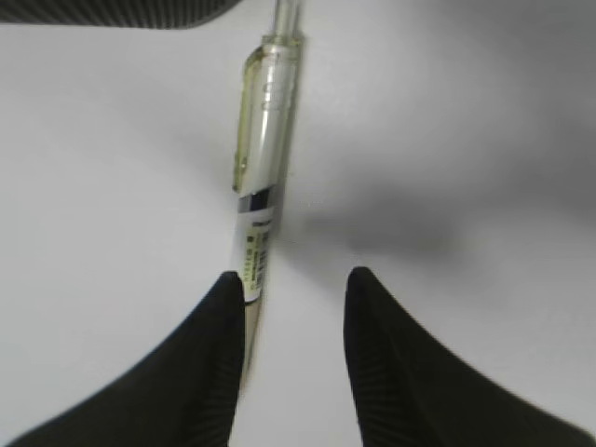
TCP vertical move in camera frame for the pen ... Up.
gripper lateral delta to the pen ... 1 centimetre to the left.
